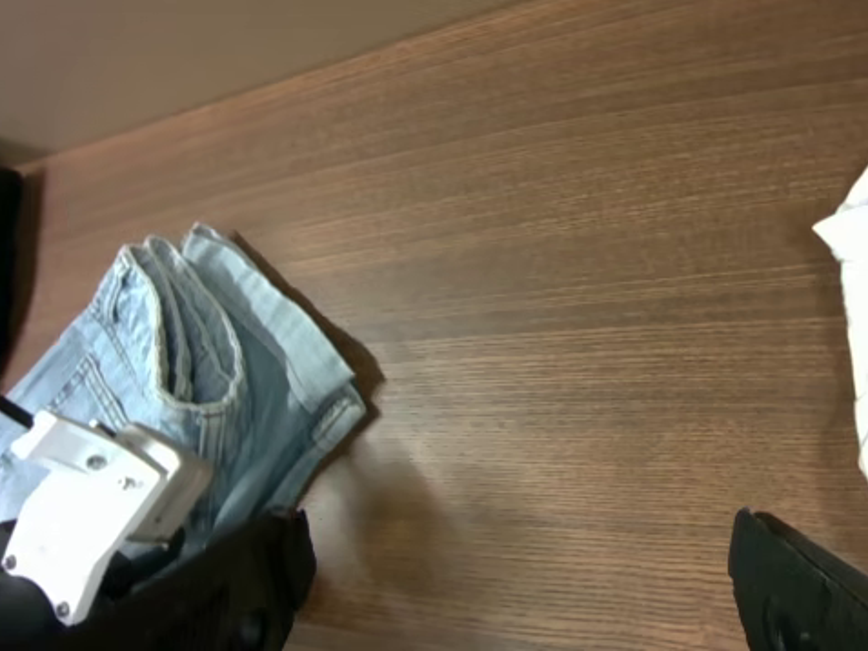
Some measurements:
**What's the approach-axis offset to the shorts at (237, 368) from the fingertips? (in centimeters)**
Around 23.2 centimeters forward.

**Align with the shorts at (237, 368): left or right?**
I'm going with left.

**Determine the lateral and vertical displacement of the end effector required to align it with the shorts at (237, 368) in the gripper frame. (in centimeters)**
Move the gripper 16.9 centimeters left and 9.8 centimeters down.

